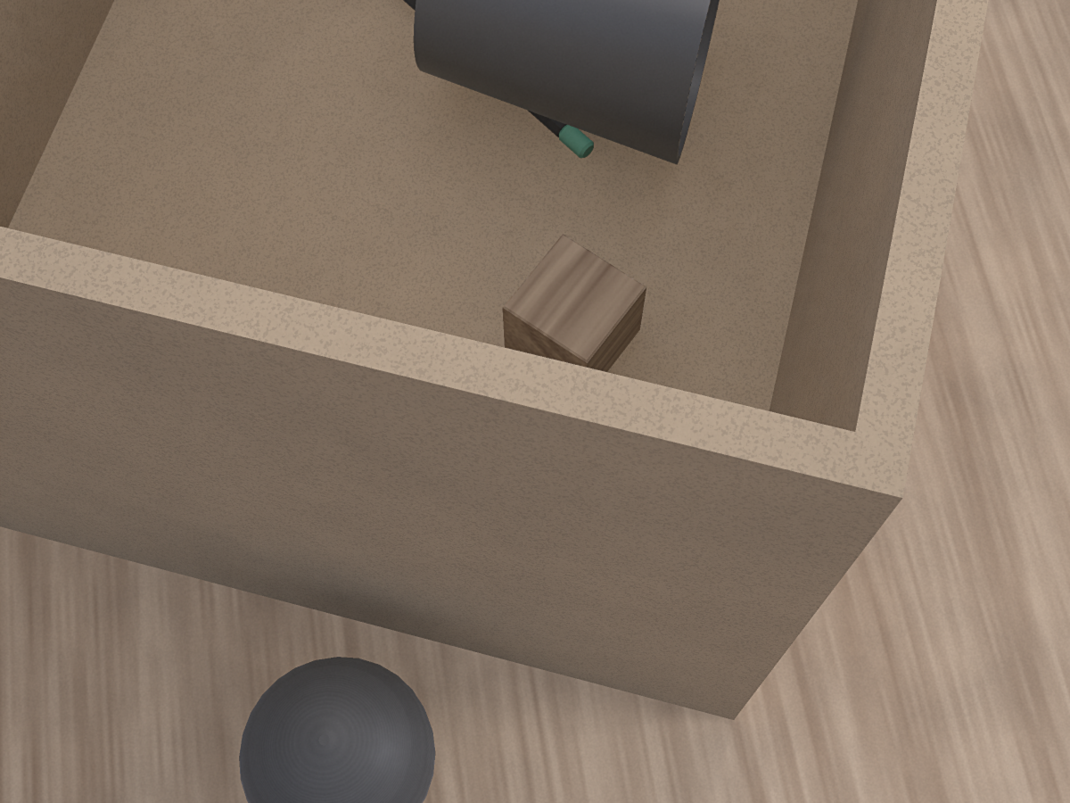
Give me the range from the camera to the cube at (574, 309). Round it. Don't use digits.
eighteen inches
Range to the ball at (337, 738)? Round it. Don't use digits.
fifteen inches
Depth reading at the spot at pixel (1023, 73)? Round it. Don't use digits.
twenty-one inches
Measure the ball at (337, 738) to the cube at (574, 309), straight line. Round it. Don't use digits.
six inches
